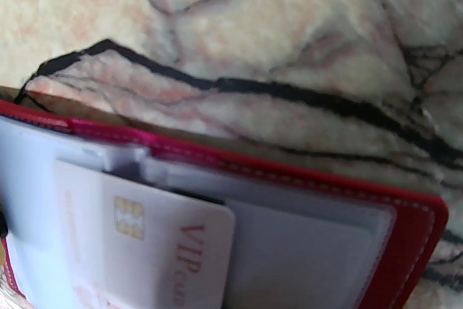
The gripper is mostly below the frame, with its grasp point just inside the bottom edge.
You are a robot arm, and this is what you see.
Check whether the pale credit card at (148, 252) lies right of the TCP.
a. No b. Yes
a.
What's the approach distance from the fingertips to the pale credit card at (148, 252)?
11 mm
